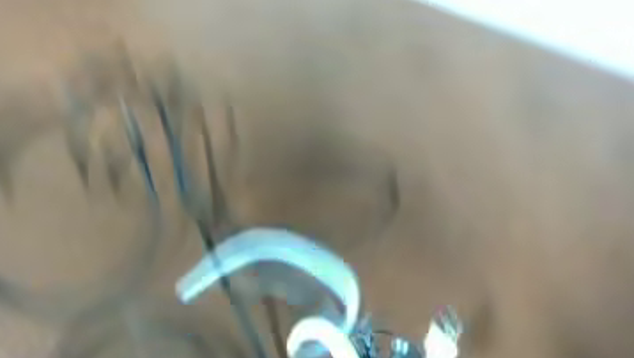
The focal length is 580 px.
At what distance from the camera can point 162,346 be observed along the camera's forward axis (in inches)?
14.48

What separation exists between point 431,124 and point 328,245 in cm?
13.9

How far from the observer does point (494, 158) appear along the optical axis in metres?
0.44

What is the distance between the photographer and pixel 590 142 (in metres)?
0.45

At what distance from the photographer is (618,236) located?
1.286 feet

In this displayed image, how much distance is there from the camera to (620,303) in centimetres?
36.1

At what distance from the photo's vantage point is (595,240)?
0.39 meters

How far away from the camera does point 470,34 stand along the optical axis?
53.2cm

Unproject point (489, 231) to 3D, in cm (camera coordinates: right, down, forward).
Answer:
(12.4, 3.7, 40.2)

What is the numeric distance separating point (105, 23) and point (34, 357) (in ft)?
1.08

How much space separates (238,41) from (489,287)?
32.2 cm

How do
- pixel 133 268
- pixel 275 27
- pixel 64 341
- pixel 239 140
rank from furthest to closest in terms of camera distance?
1. pixel 275 27
2. pixel 239 140
3. pixel 133 268
4. pixel 64 341

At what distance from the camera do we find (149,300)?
0.39 m

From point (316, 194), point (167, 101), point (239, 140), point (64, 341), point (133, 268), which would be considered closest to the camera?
point (64, 341)

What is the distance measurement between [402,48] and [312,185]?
17.2cm

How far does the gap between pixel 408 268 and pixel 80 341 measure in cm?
21.6

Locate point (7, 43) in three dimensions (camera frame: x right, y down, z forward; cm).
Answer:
(-28.4, -12.5, 55.9)

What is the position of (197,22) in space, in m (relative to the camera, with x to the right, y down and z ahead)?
(-0.112, -0.149, 0.564)

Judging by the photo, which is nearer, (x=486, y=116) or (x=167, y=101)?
(x=486, y=116)

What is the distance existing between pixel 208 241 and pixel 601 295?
10.69 inches

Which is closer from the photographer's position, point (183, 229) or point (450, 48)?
point (183, 229)

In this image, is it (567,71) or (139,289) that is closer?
(139,289)

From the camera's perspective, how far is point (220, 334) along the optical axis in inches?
14.55
